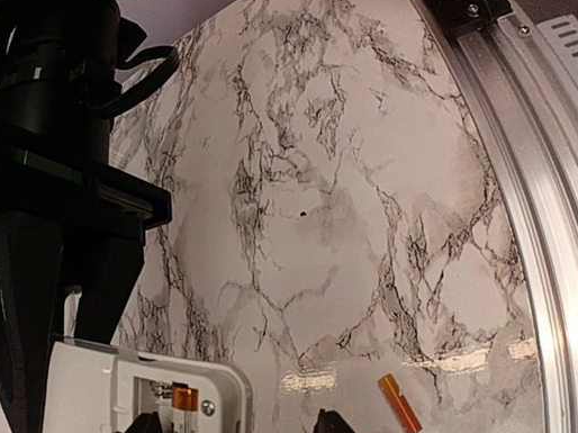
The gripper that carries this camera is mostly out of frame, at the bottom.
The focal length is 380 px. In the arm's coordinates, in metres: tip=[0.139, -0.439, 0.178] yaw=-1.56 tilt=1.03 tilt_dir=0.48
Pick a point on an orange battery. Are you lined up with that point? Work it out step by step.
Orange battery: pixel (403, 411)
Where the gripper would land if lowered vertically: (238, 431)
Offset right in the picture: about 0.004 m
Offset up in the picture: about -0.005 m, ignoring height (the point only appears above the landing spot because of the viewpoint)
Picture right, in the arm's axes = (cos(yaw), sin(yaw)) = (cos(-1.56), sin(-1.56)) = (0.011, -1.000)
Picture up, in the arm's axes = (-sin(yaw), cos(yaw)) = (1.000, 0.011)
Move = offset right * picture right + offset up * picture up = 0.004 * (0.011, -1.000) + (-0.005) * (1.000, 0.011) = (-0.005, -0.004) m
Goal = tip + move = (0.139, -0.439) + (-0.005, -0.004) = (0.134, -0.443) m
Length of the move = sqrt((-0.005)^2 + (-0.004)^2) = 0.006 m
Lined up (within 0.02 m)? 0.006 < 0.02, so yes
